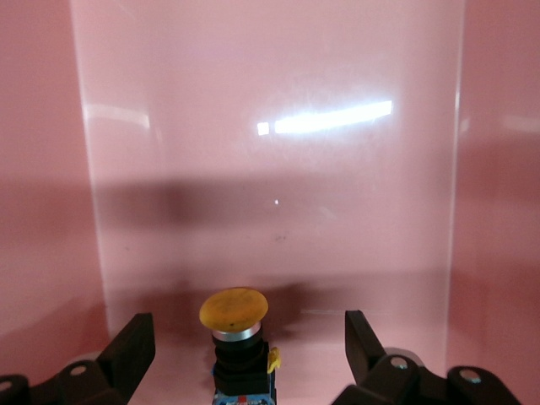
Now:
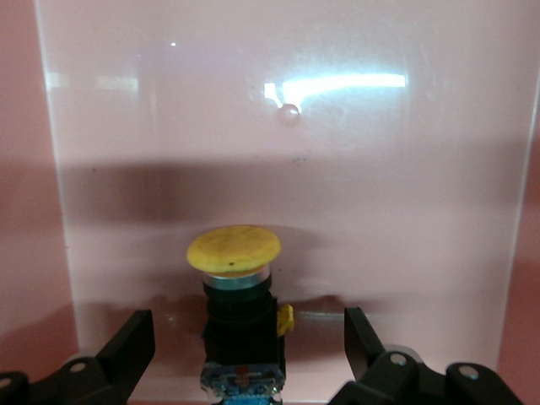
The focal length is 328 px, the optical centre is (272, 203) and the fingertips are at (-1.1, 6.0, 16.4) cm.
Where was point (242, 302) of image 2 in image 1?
[240, 349]
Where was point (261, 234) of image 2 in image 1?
[253, 296]
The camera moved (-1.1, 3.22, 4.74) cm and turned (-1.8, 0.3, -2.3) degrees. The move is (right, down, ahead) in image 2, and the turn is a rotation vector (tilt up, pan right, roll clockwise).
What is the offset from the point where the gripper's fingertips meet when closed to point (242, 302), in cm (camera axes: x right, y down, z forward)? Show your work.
Match in image 1: (240, 349)
Lens distortion: small
Corrected for the turn = (240, 349) rotated by (1.8, -0.3, 2.3) degrees = (233, 335)
Shift in y = 335 - 302 = 33 px
Pixels from centre = 335 - 203 = 132 px
Depth = (focal length × move down - pixels from centre × move ahead) / shift = (328 × 3.22 - 132 × 4.74) / 33 = (1056.16 - 625.68) / 33 = 430.48 / 33 = 13.0 cm
Right of the camera = (x - centre x) × depth / focal length = (242 - 272) × 13.0 / 328 = -1.2 cm
Down from the camera = (y - centre y) × depth / focal length = (302 - 203) × 13.0 / 328 = 3.9 cm
From the fingertips = (right, down, depth) - fingertips = (-1.2, 3.9, 13.0) - (-1.1, 6.0, 16.4) = (-0.1, -2.1, -3.4) cm
If I closed now, would that point be between the fingertips? no
